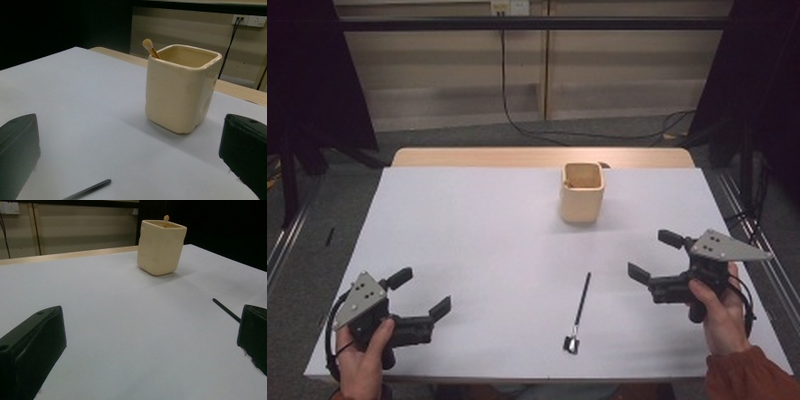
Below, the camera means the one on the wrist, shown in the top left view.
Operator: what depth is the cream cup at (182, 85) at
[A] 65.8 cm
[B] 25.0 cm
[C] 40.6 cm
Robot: [B]
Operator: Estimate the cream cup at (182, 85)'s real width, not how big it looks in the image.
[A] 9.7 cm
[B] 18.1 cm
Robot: [A]
